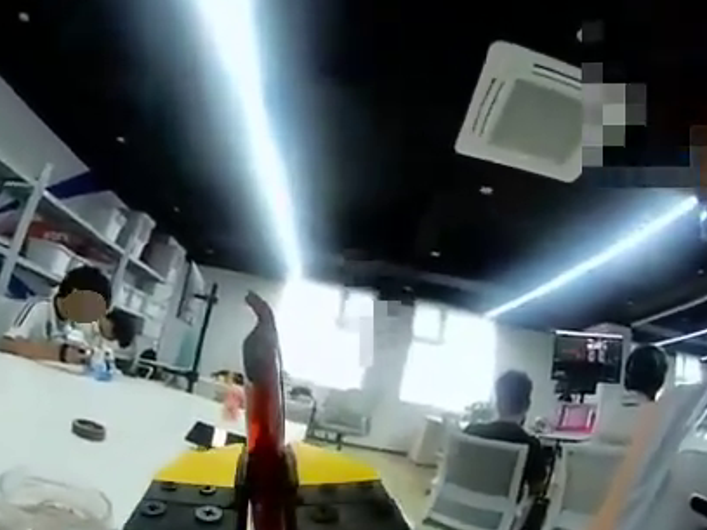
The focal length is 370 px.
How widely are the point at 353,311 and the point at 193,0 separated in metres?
4.869

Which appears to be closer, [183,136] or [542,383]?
[183,136]

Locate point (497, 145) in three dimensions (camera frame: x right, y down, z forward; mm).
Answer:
(976, -772, 2193)

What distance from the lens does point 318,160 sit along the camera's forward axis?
9.699 ft

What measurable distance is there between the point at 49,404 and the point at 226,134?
2.555m

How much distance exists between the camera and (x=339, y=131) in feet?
8.481

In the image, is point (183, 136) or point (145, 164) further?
point (145, 164)

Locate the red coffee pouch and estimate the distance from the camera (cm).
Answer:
[266, 447], 9.3 cm

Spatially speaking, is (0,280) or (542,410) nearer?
(0,280)

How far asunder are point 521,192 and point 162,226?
14.388ft

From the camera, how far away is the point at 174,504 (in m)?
0.060

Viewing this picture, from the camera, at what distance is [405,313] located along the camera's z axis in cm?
570.2

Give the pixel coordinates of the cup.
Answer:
(40, 527)

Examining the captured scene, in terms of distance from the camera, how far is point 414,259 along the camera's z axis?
4.613 m

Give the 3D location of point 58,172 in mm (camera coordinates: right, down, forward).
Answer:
(-2862, -973, 2680)

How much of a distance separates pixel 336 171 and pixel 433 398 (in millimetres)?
3654

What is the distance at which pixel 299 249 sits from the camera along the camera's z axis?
4.802 meters

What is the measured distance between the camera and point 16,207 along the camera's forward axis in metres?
2.076

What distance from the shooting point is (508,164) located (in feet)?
7.750
